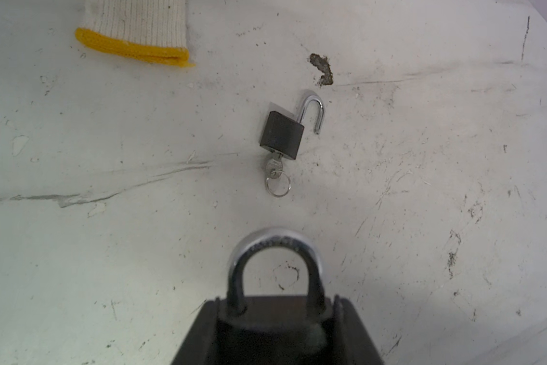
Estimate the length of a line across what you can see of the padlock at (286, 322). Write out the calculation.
Physical span ~ 2.9 cm
Endpoints: (218, 322), (332, 322)
Span in pixels = 332 - 218 = 114 px
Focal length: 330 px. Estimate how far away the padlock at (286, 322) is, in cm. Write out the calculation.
Depth = focal length * physical span / span in pixels = 330 * 2.9 / 114 = 8.4 cm
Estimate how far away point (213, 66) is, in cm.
24.8
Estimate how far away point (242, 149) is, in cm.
25.5
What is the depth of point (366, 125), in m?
0.317
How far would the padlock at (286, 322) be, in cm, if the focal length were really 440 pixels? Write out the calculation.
Depth = focal length * physical span / span in pixels = 440 * 2.9 / 114 = 11.2 cm
